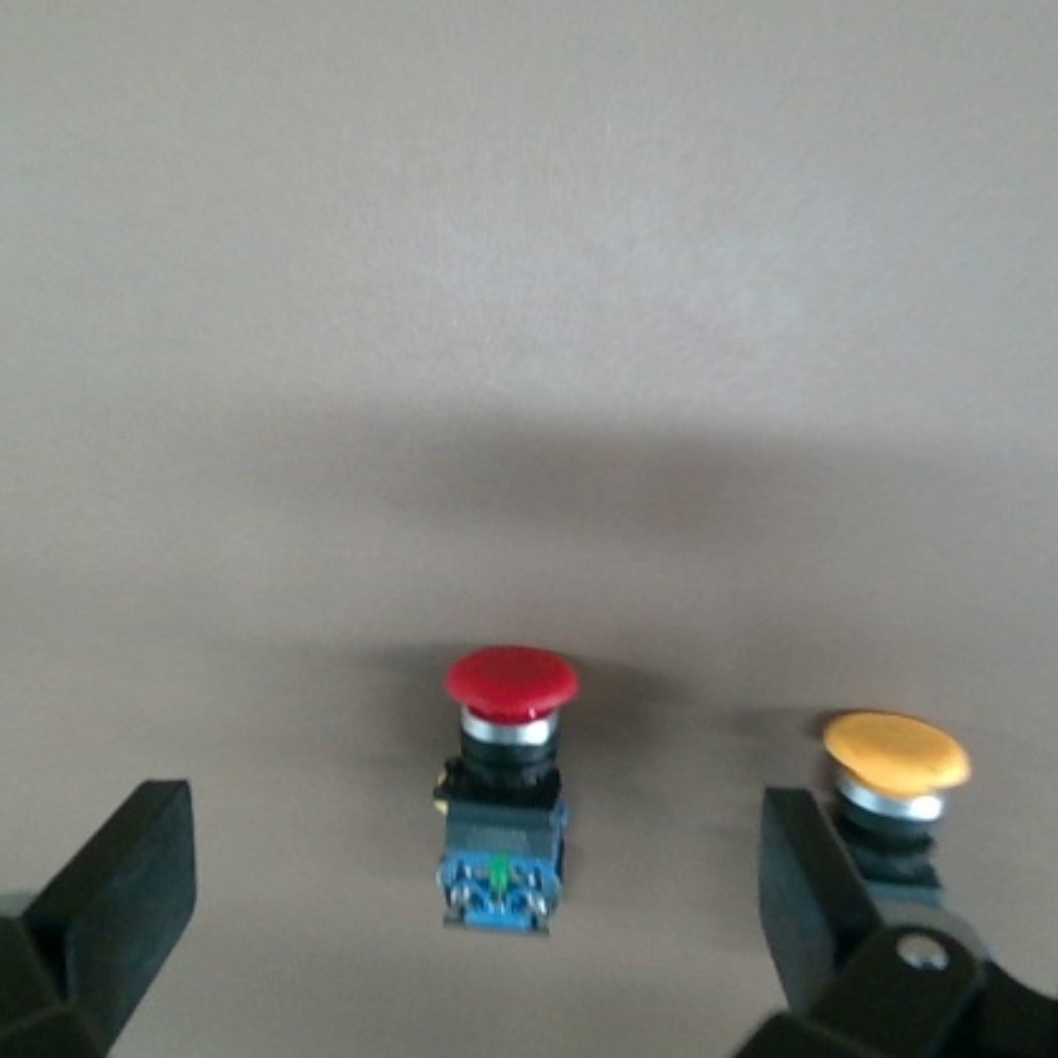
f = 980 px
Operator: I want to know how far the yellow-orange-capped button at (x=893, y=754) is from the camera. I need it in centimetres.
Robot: 27 centimetres.
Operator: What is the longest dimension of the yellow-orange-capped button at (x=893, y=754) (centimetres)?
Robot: 4 centimetres.
